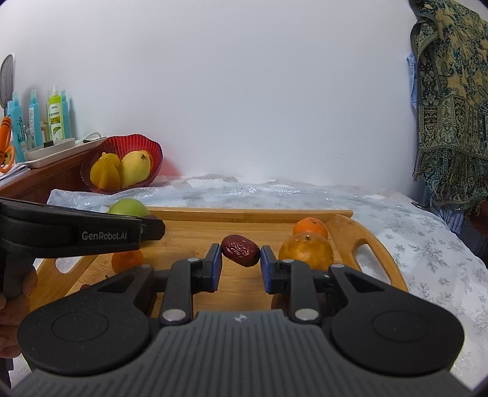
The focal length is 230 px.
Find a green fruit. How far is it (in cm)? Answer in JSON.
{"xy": [131, 207], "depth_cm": 25.2}
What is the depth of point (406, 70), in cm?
44.0
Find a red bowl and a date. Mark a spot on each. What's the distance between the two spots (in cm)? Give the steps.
Red bowl: pixel (119, 145), depth: about 57.0 cm
Date: pixel (238, 248), depth: about 14.4 cm
Gap in the image plane: about 38.9 cm
Depth gap = 57.0 - 14.4 = 42.6 cm
Straight-line distance = sqrt(gap in the image plane^2 + depth gap^2) = sqrt(38.9^2 + 42.6^2) = 57.7 cm
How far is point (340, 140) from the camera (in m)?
0.557
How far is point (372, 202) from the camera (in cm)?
41.7
